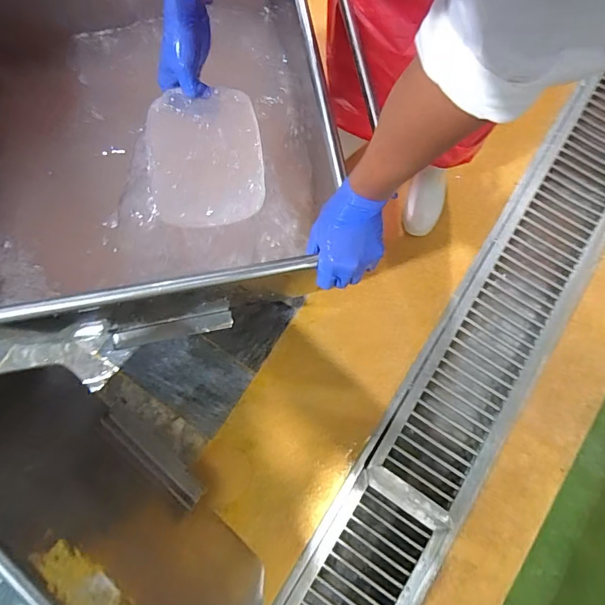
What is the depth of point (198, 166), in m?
0.536
